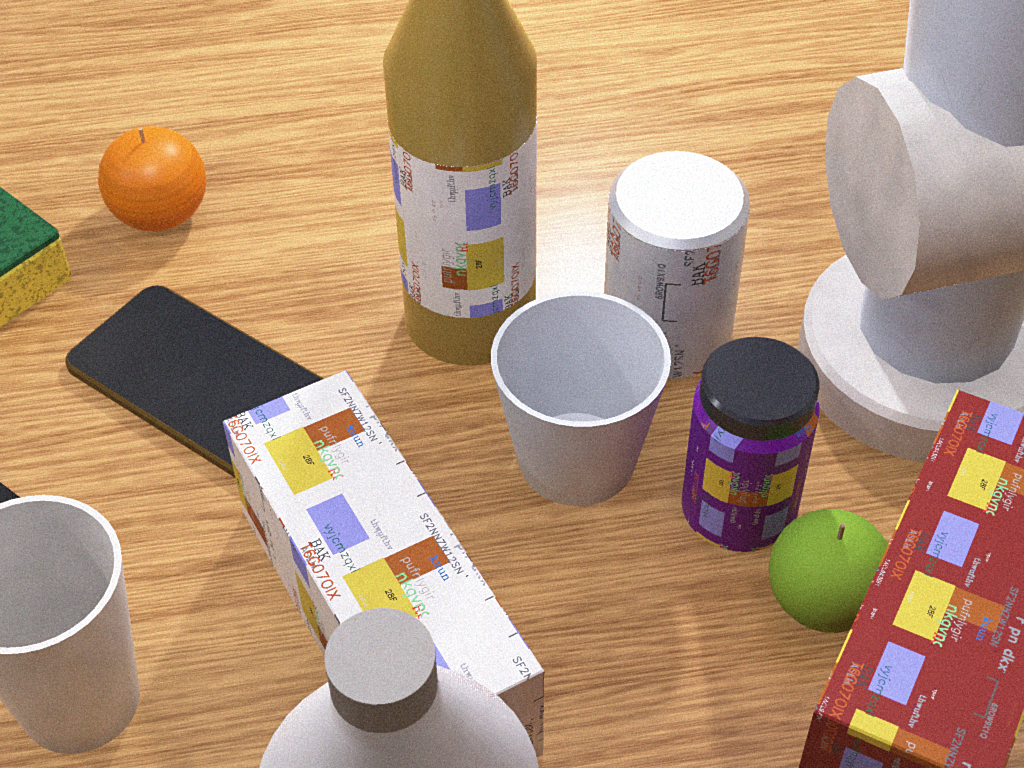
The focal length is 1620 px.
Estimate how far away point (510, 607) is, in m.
0.81
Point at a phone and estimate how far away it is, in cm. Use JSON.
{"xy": [183, 369], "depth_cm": 90.7}
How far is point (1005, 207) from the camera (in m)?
0.75
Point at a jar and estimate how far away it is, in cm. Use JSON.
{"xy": [749, 442], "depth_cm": 76.5}
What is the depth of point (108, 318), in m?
0.93
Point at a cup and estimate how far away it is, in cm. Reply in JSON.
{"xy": [46, 600], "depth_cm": 76.6}
